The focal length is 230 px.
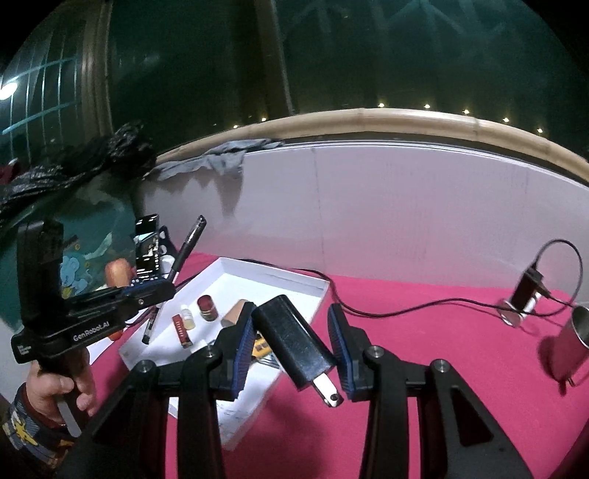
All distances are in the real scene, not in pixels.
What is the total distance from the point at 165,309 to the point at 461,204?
54.8cm

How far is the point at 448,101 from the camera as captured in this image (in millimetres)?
337

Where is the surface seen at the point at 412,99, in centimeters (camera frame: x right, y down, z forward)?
(26.5, -32.9, 36.8)

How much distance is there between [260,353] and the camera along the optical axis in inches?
11.41

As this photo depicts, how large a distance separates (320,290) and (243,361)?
31.9 centimetres

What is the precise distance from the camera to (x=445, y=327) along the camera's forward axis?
28.5 centimetres

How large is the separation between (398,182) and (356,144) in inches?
3.57

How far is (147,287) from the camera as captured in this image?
174mm

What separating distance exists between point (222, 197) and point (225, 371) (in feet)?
1.467

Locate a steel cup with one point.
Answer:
(574, 343)

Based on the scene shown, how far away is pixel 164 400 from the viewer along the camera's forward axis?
0.060 m

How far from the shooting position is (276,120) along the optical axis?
37.7cm

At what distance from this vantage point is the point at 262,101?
43.2 centimetres

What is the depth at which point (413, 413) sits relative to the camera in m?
0.189

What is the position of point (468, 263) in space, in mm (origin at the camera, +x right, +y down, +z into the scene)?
(325, 28, 328)

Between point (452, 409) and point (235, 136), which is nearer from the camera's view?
point (452, 409)

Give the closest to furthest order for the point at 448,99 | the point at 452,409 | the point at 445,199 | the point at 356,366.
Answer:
1. the point at 452,409
2. the point at 356,366
3. the point at 445,199
4. the point at 448,99

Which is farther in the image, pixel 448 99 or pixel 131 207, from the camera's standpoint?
pixel 131 207
